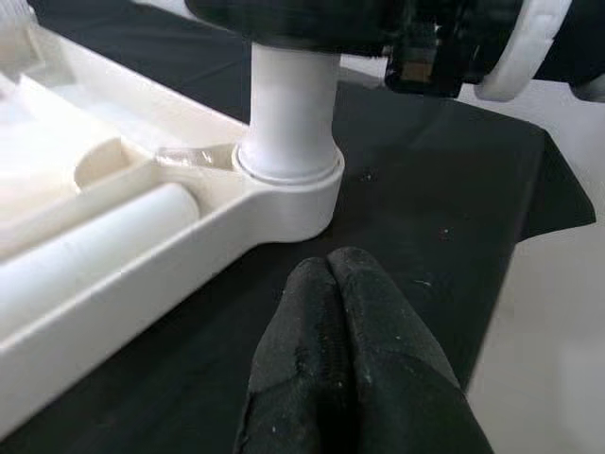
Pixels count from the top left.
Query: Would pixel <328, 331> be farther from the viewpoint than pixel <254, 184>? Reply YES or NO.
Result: NO
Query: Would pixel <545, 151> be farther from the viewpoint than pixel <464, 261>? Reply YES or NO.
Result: YES
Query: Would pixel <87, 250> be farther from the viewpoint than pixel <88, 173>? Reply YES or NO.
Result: NO
